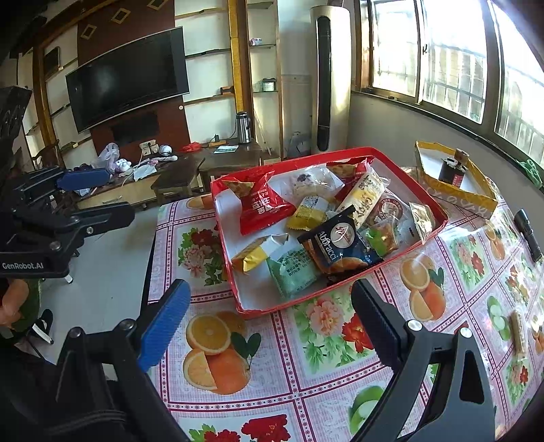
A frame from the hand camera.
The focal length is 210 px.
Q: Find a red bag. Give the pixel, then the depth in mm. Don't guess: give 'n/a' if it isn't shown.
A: (262, 207), 247 mm
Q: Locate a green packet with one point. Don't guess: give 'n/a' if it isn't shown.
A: (292, 272)
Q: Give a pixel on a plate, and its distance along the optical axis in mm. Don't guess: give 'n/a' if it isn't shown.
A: n/a
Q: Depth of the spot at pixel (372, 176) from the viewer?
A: 232 mm
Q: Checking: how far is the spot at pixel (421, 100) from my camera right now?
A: 1086 mm
